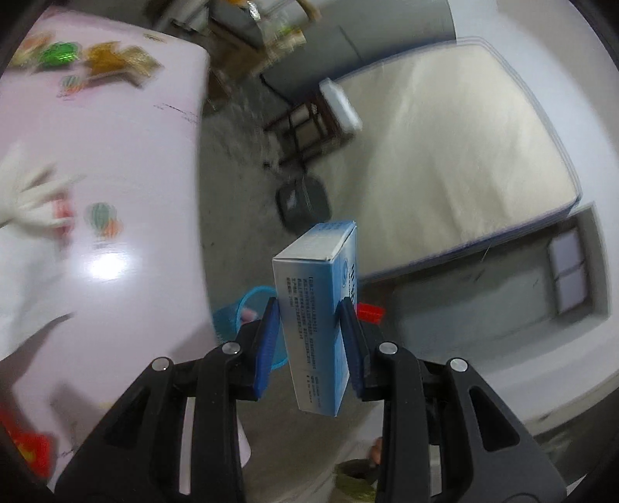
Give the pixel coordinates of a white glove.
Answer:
[30, 194]

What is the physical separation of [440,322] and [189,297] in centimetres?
264.8

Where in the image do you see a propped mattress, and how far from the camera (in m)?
(445, 154), 1.209 m

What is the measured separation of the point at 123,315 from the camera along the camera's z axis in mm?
166

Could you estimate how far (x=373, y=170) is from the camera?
4.611 ft

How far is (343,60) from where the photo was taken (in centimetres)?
142.9

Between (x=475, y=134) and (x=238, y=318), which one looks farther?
(x=475, y=134)

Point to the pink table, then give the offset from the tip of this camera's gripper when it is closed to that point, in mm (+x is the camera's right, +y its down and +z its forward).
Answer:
(115, 162), offset (-222, -130, 60)

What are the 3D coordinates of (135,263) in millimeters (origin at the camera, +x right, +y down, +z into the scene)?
(-178, 18, 193)

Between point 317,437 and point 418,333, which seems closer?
point 317,437

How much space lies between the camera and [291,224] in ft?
4.107

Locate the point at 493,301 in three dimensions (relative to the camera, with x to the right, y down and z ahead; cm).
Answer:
(195.4, 59.4, 192.9)

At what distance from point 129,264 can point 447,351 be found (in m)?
2.853

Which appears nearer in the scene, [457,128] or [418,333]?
[457,128]

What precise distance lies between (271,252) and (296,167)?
29.30 inches

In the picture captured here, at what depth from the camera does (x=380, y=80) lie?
1.375 meters

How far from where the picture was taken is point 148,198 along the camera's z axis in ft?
0.736

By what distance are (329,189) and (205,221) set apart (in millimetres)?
924

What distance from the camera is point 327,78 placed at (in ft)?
5.260

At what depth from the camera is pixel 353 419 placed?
1.254 metres
